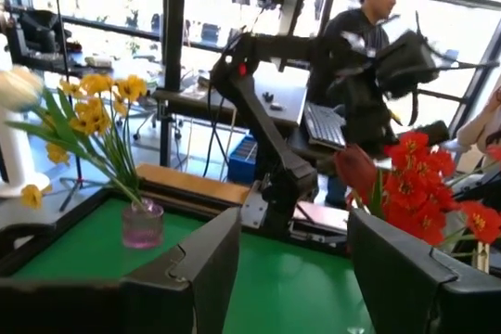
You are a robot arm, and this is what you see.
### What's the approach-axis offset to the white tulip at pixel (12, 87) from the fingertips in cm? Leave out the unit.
22.7

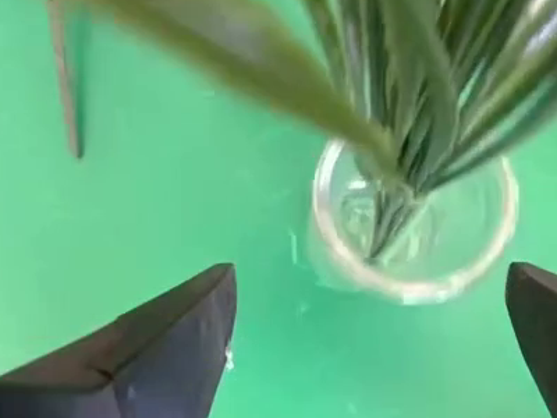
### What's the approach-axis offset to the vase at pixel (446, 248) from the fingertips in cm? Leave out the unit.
12.7

